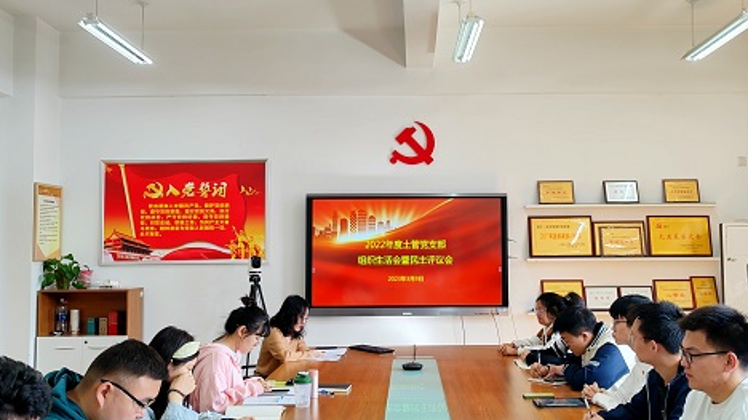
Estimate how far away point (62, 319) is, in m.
6.814
